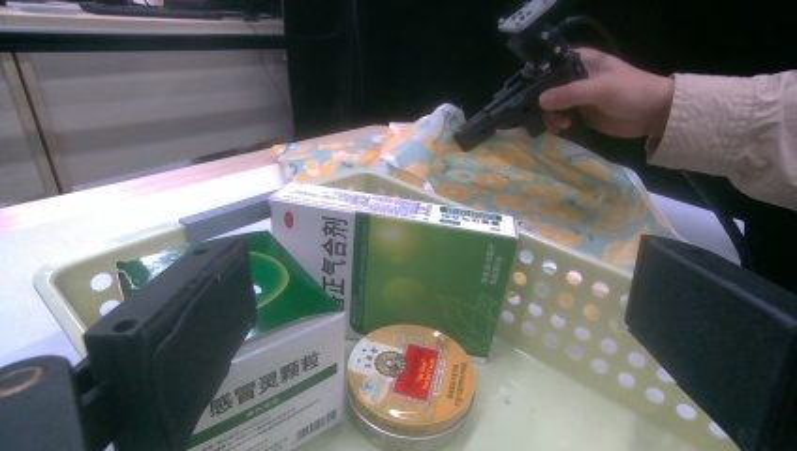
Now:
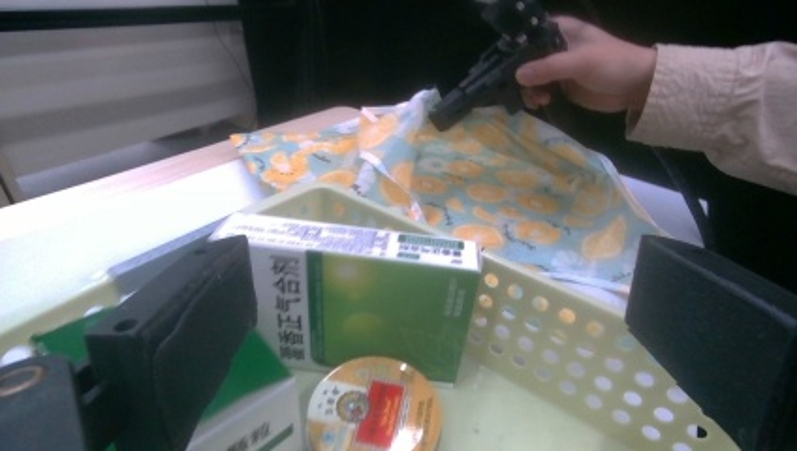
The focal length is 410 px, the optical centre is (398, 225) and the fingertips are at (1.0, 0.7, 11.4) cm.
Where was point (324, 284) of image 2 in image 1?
[369, 247]
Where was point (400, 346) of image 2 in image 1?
[437, 315]
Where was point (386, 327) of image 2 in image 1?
[424, 294]
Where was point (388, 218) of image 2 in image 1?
[427, 199]
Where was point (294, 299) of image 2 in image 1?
[340, 262]
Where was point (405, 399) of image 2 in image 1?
[440, 361]
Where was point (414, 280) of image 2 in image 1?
[454, 245]
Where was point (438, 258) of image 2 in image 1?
[478, 225]
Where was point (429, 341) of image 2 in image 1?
[465, 310]
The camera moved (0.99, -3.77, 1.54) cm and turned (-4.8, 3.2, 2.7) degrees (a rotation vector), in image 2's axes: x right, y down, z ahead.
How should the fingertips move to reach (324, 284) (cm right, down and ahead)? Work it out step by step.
Match in image 1: (369, 247)
Lens distortion: small
Without the rotation = (369, 247) rotated by (4.8, -3.2, -2.7) degrees = (346, 215)
Shift in y = 215 - 284 = -69 px
Pixels from centre = 215 - 225 = -10 px
Depth = (focal length · move down - pixels from centre · move ahead) / shift = (410 · (-3.77) - (-10) · 1.54) / (-69) = (-1545.7 - (-15.4)) / (-69) = -1530.3 / (-69) = 22.2 cm
Right of the camera = (x - centre x) · depth / focal length = (324 - 398) · 22.2 / 410 = -4.0 cm
Down from the camera = (y - centre y) · depth / focal length = (284 - 225) · 22.2 / 410 = 3.2 cm
Offset = (right, down, depth) - fingertips = (-4.0, 3.2, 22.2) - (1.0, 0.7, 11.4) = (-5.0, 2.5, 10.8) cm
Is that point where the fingertips would close? no
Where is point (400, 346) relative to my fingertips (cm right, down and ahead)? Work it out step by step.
Match in image 1: (437, 315)
Lens distortion: small
Without the rotation = (437, 315) rotated by (4.8, -3.2, -2.7) degrees = (417, 278)
Shift in y = 278 - 346 = -68 px
Pixels from centre = 278 - 225 = 53 px
Depth = (focal length · move down - pixels from centre · move ahead) / shift = (410 · (-3.77) - 53 · 1.54) / (-68) = (-1545.7 - 81.62) / (-68) = -1627.32 / (-68) = 23.9 cm
Right of the camera = (x - centre x) · depth / focal length = (400 - 398) · 23.9 / 410 = 0.1 cm
Down from the camera = (y - centre y) · depth / focal length = (346 - 225) · 23.9 / 410 = 7.1 cm
Offset = (right, down, depth) - fingertips = (0.1, 7.1, 23.9) - (1.0, 0.7, 11.4) = (-0.9, 6.4, 12.5) cm
Is that point where the fingertips would close? no
